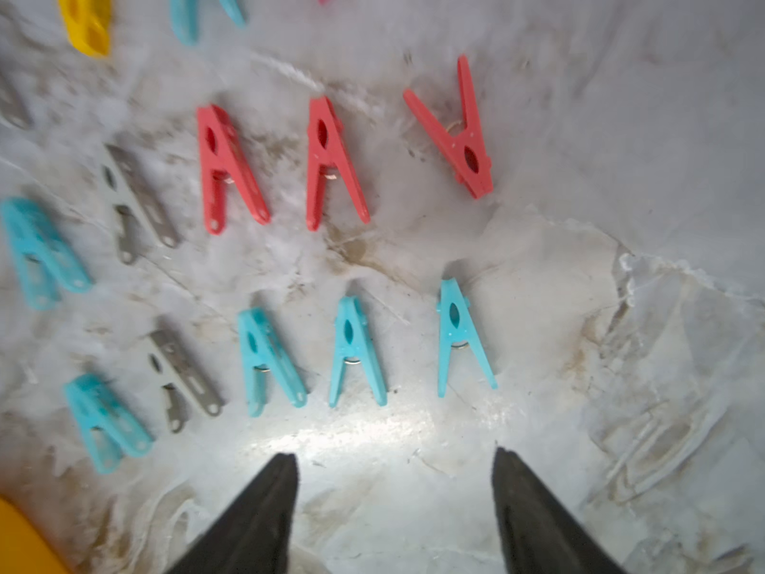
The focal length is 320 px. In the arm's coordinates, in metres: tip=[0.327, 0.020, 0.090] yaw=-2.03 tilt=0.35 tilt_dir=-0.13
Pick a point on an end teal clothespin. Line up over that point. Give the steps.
End teal clothespin: at (459, 337)
Going straight down, the gripper lands at: (416, 367)
Error right in the image ≈ 0.022 m
Error up in the image ≈ 0.020 m
Image right, in the arm's axes = (cos(yaw), sin(yaw)) = (cos(-2.03), sin(-2.03)) = (-0.443, -0.896)
Image up, in the arm's axes = (-sin(yaw), cos(yaw)) = (0.896, -0.443)
Move = error right × image right + error up × image up = 0.022 × (-0.443, -0.896) + 0.020 × (0.896, -0.443) = (0.008, -0.029) m
Target = tip + move = (0.327, 0.020) + (0.008, -0.029) = (0.335, -0.009) m
Length of the move = √(0.008² + (-0.029)²) = 0.030 m
Lined up already (within 0.02 m)? 0.030 ≥ 0.02, so no
